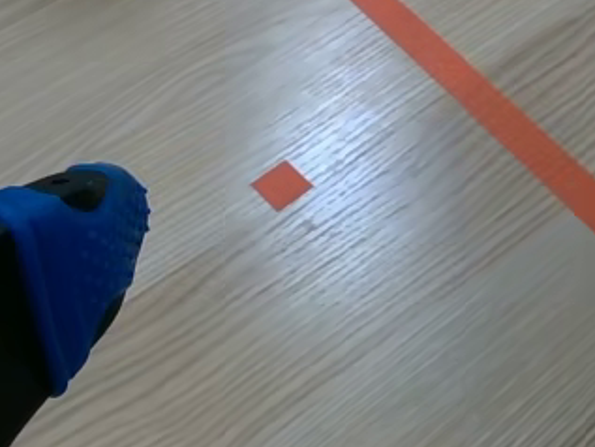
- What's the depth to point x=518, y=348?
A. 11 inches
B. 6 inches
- A
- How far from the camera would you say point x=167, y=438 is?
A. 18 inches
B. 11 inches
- B
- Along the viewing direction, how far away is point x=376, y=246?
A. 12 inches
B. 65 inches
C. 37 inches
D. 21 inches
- A
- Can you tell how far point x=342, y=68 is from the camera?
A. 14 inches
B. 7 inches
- A
